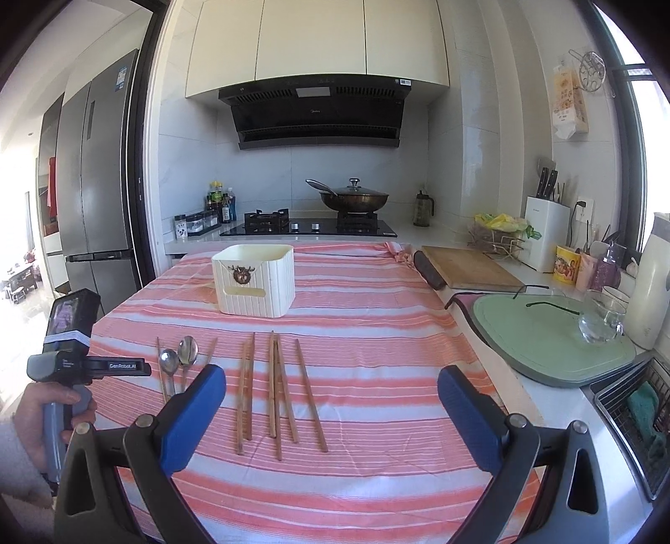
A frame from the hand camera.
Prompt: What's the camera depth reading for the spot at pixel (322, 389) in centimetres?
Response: 34.1

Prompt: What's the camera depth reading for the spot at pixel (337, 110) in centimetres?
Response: 105.4

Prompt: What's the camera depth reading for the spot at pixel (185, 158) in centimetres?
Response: 101.0

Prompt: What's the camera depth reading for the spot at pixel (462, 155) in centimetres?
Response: 83.7

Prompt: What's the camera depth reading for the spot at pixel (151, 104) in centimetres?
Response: 64.4

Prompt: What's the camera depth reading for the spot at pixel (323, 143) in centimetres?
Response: 128.0

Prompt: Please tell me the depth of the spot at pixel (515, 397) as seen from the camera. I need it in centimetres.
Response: 24.7

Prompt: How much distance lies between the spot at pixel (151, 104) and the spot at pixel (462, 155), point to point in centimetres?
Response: 129.3

